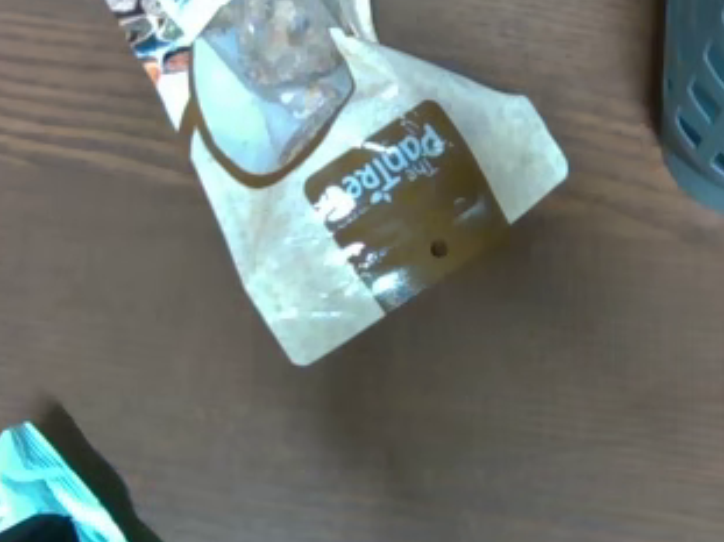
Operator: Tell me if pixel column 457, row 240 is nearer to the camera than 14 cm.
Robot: nope
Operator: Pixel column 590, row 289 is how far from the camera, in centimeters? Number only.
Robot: 33
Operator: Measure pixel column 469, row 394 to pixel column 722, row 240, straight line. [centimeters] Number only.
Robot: 14
